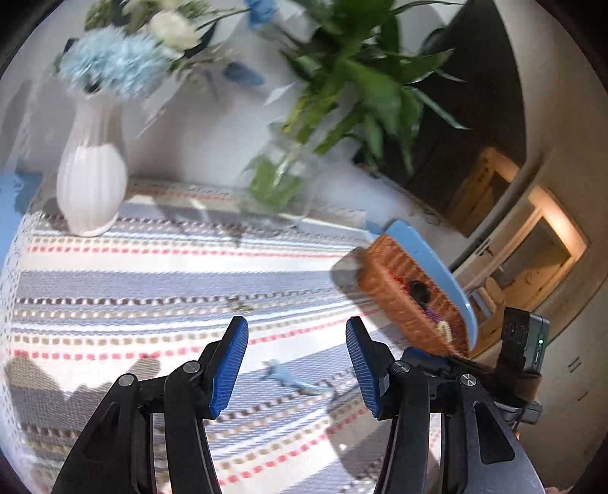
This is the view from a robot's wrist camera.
Prompt: How far from the surface at x=210, y=248 is the surface at x=488, y=307 in cm? Roughly is fine.
Response: I'd say 341 centimeters.

Prompt: Estimate the extra distance from the camera to the surface at x=314, y=387 compared with the striped cloth seen at x=114, y=281. Measure in cm. Roughly is fine.
Response: The surface at x=314, y=387 is farther by 4 centimeters.

Prompt: If I drew a straight line from the surface at x=231, y=273 to the surface at x=263, y=152, how long would it be in cm? Roughly is fine.
Response: Estimated: 18 centimeters.

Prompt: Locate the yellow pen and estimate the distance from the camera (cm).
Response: This image doesn't seem to have a yellow pen in it.

